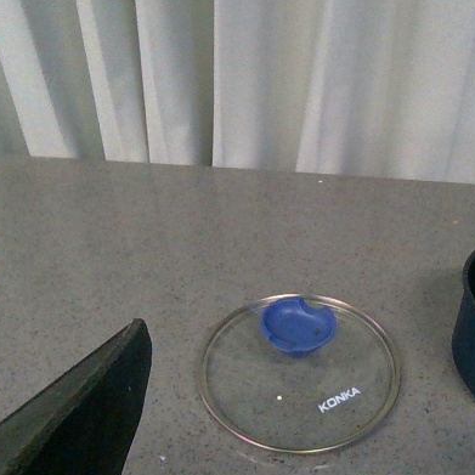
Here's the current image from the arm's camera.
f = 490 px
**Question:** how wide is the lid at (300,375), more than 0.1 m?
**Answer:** yes

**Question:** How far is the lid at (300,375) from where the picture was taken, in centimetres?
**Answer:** That's 40.1 cm.

